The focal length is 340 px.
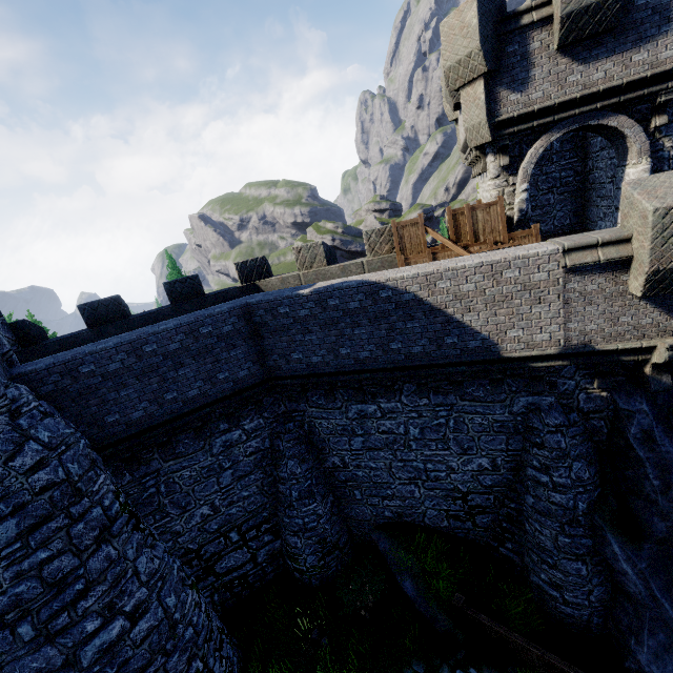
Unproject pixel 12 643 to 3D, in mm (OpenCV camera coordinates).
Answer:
(-6214, 5871, 6445)

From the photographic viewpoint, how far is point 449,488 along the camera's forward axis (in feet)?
36.9

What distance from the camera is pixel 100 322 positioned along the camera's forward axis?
12234mm

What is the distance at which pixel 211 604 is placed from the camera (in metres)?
12.1

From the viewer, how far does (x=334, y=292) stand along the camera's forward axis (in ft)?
30.5

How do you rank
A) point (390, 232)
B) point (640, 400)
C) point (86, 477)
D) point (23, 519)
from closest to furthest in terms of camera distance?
point (23, 519) < point (86, 477) < point (640, 400) < point (390, 232)

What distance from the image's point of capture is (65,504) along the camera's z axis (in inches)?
273

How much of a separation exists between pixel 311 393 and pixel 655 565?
10.0m

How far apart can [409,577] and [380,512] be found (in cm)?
214

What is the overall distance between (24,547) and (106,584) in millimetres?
1835

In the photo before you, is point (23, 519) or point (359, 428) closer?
point (23, 519)

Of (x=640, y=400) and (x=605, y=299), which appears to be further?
(x=640, y=400)

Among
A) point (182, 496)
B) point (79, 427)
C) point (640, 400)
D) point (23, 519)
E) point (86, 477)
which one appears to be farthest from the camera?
point (182, 496)

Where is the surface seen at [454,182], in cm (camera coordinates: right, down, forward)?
(2711, -3531, 7712)

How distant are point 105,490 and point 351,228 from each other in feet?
215

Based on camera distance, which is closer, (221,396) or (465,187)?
(221,396)

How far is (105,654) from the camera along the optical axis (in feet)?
23.3

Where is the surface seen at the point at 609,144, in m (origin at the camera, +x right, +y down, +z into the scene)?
(9.31, -6.55, 11.48)

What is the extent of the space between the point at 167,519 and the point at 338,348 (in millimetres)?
7831

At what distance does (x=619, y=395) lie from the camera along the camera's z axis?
27.9 feet

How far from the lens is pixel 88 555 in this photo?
7145mm

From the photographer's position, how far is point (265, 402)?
11.6 meters

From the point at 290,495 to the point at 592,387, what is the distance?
986 centimetres
